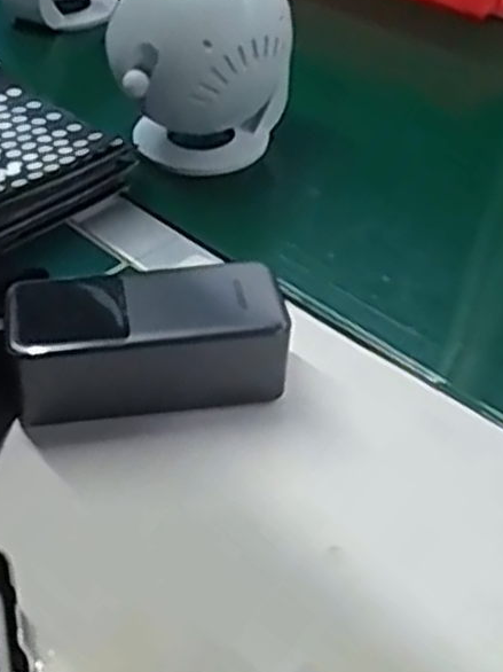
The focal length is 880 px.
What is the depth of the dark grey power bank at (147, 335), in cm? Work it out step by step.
Edges: (8, 349), (289, 318)
Physical size ≈ 13.7 cm
Apparent size = √((289 − 8)² + (349 − 318)²) = 283 px
Distance = focal length × physical size / apparent size = 880 × 13.7 / 283 = 42.6 cm
